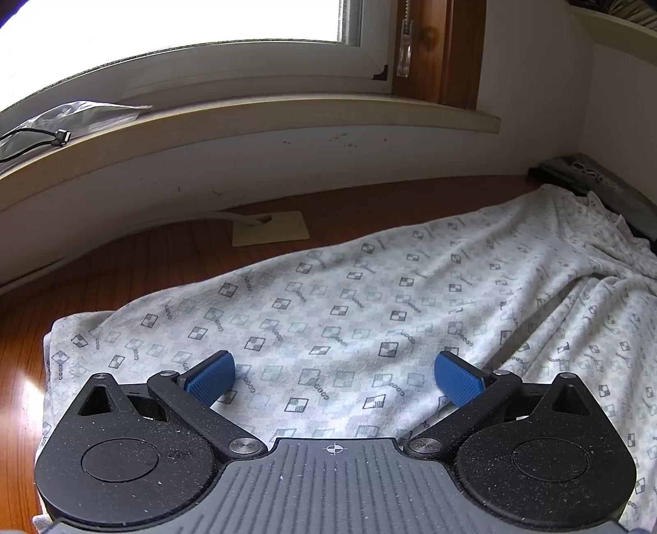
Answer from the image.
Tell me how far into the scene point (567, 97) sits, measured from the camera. 48 cm.
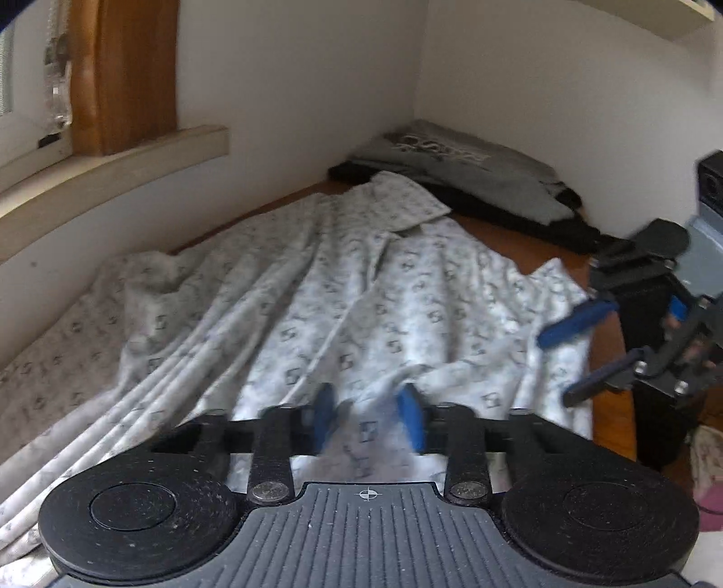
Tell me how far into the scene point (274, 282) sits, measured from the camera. 23 cm.
